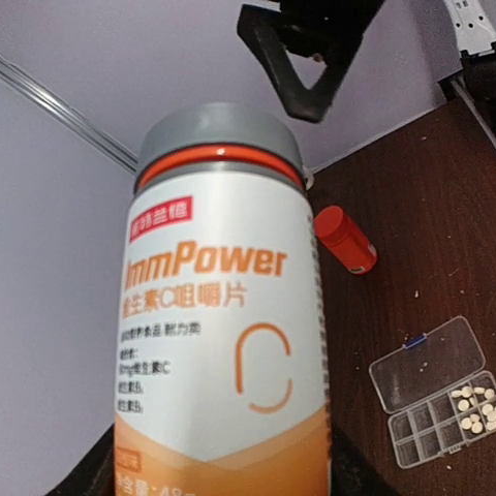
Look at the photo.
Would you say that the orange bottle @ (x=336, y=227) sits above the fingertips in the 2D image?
yes
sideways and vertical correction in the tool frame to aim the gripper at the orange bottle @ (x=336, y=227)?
147 millimeters right, 56 millimeters down
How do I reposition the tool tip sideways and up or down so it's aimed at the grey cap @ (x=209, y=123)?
4 millimeters left, 83 millimeters up
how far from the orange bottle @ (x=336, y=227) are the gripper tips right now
388 millimeters
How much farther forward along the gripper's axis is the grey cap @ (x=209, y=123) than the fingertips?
26 millimeters
